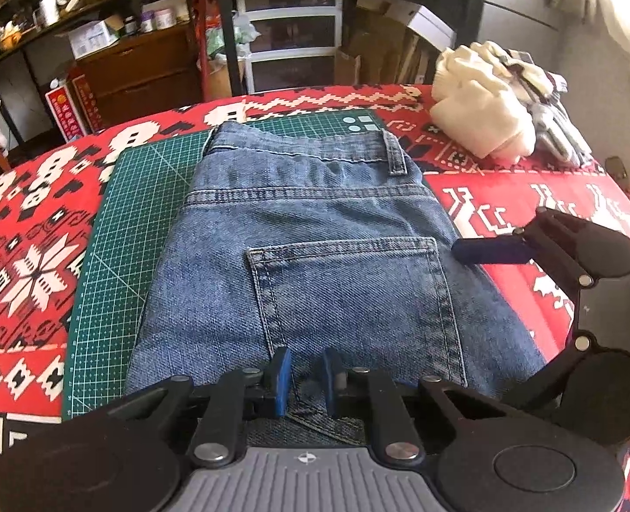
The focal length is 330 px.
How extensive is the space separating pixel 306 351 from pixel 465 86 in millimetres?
312

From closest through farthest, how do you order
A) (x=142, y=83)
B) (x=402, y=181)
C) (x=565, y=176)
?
(x=402, y=181) < (x=565, y=176) < (x=142, y=83)

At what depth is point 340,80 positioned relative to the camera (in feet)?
4.545

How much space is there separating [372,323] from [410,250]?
0.183 ft

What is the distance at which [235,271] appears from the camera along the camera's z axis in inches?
7.41

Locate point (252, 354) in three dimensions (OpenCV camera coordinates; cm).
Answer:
(-3.3, 5.1, 16.2)

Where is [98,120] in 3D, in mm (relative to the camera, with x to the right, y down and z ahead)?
(-1012, -669, 1187)

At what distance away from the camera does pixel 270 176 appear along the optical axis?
0.216 meters

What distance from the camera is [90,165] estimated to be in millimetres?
316

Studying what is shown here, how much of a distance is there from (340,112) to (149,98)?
1187mm

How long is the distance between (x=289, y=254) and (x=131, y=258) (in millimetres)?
130

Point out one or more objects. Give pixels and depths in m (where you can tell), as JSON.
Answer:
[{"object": "green cutting mat", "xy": [133, 239], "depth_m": 0.235}, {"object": "red patterned cloth", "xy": [25, 261]}, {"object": "cream knitted garment", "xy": [482, 108], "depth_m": 0.273}]

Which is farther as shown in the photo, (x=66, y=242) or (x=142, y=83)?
(x=142, y=83)

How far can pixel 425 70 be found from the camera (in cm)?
120.9

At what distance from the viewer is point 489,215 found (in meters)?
0.255

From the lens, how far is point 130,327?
0.613 feet

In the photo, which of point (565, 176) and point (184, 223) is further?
point (565, 176)

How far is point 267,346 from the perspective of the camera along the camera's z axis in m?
0.166
